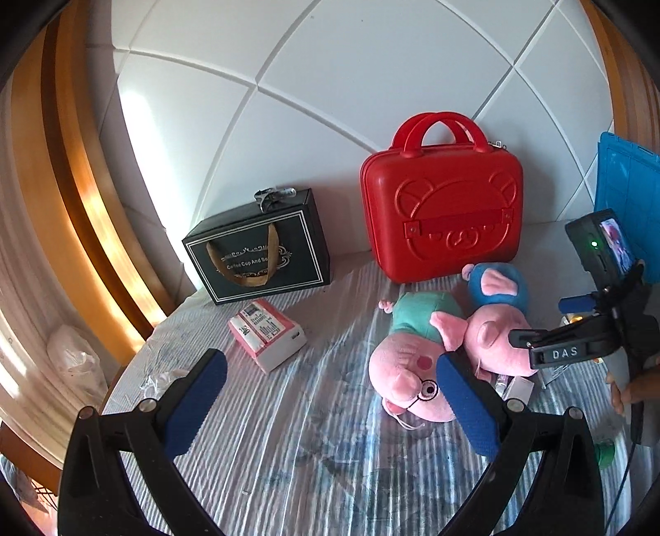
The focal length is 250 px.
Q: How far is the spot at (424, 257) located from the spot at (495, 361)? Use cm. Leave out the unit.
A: 21.4
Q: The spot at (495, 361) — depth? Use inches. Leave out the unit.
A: 9.2
